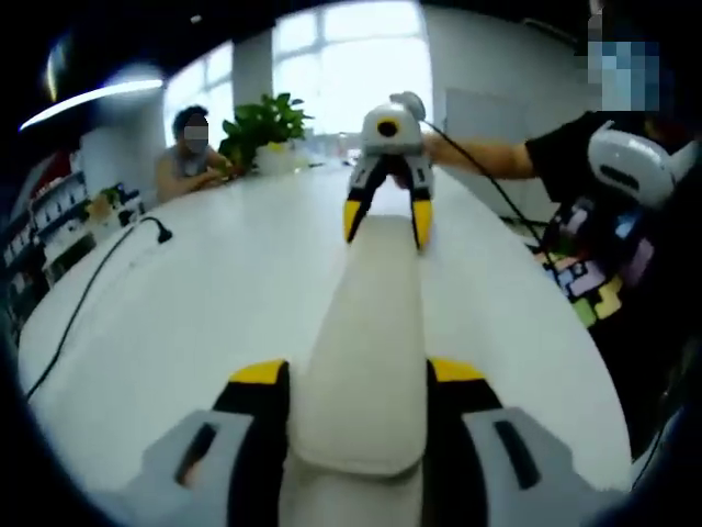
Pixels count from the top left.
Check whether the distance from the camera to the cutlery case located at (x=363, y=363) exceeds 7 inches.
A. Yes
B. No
B.
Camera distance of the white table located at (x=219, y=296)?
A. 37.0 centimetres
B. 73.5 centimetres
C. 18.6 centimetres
C.
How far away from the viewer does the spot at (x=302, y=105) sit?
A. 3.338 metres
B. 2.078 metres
B.
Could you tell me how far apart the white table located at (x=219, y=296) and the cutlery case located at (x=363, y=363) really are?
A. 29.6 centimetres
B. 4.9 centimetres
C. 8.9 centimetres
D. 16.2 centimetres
D.
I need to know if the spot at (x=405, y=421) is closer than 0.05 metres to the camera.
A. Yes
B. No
B.
